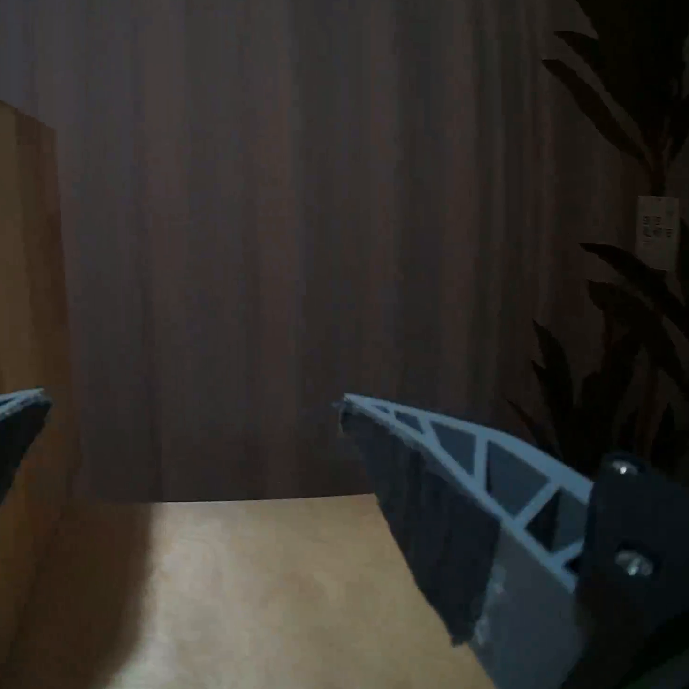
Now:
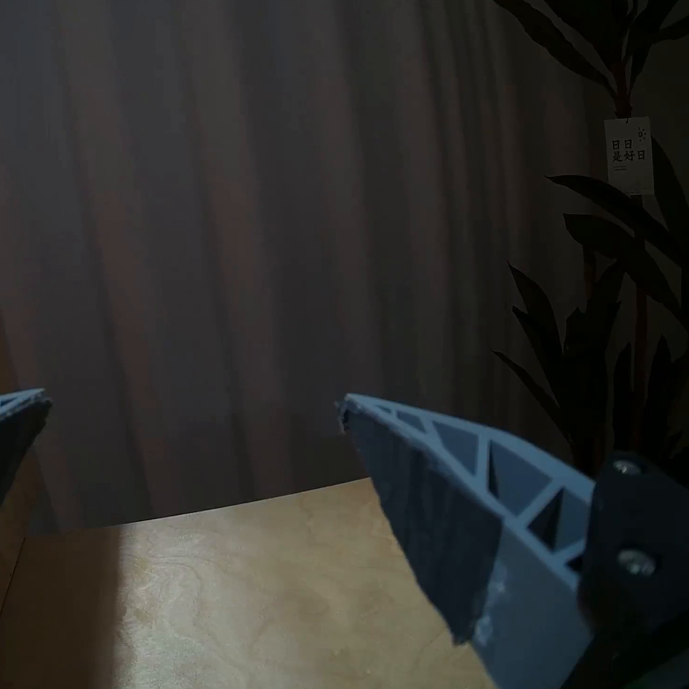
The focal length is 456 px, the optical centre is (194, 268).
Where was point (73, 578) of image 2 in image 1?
[107, 540]
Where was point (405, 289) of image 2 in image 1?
[431, 331]
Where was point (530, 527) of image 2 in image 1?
on the gripper
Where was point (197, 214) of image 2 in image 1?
[243, 235]
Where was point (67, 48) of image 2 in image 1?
[144, 69]
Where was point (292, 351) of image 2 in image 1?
[315, 375]
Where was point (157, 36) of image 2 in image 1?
[228, 67]
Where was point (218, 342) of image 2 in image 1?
[246, 357]
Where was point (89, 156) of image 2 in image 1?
[151, 170]
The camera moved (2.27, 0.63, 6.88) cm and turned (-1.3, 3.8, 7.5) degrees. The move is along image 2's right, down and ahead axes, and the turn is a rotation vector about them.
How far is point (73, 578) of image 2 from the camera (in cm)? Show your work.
Match in image 1: (107, 540)
Lens distortion: too large to triangulate
Estimated depth ≈ 34.7 cm
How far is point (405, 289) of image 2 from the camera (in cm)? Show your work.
Match in image 1: (431, 331)
Lens distortion: too large to triangulate
Estimated depth ≈ 96.9 cm
